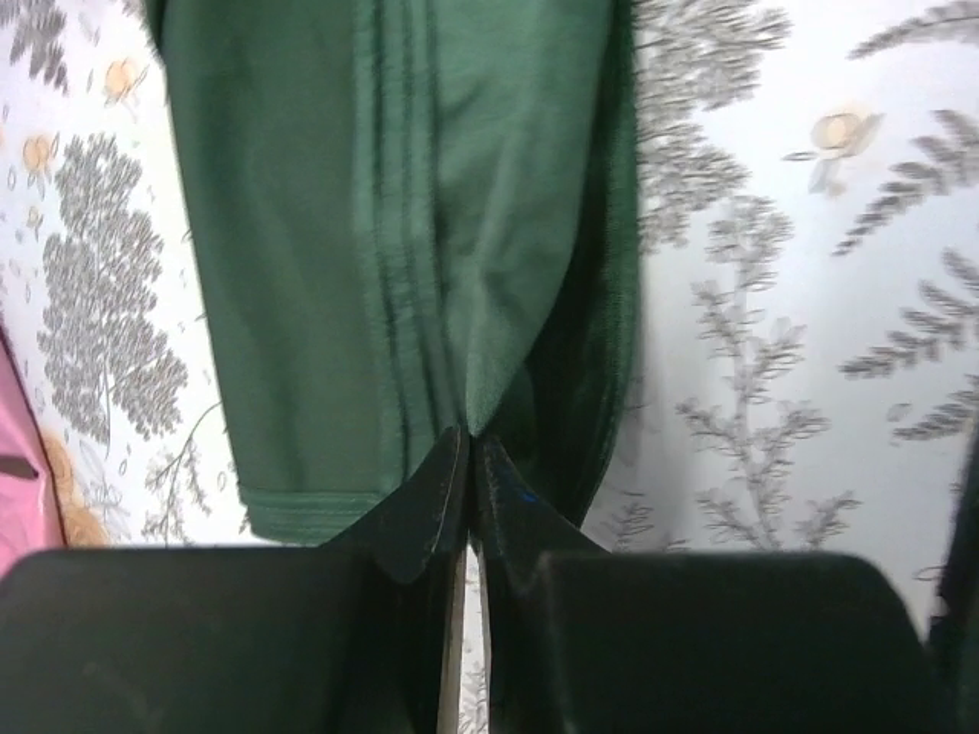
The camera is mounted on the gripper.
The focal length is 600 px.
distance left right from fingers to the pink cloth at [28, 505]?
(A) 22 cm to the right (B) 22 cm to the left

(B) 22 cm to the left

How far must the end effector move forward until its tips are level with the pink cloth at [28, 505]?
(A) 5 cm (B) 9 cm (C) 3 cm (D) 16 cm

(A) 5 cm

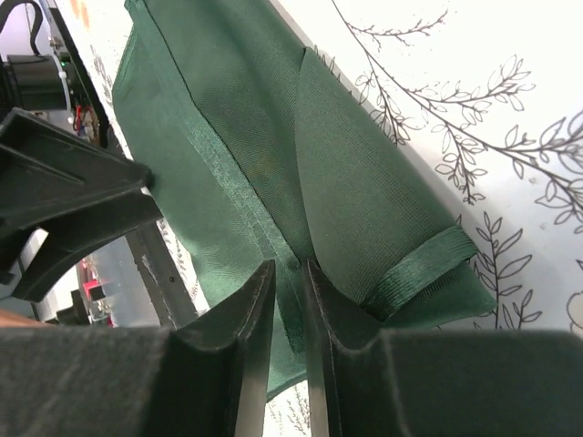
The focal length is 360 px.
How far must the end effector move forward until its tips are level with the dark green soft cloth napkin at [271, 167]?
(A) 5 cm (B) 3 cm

(B) 3 cm

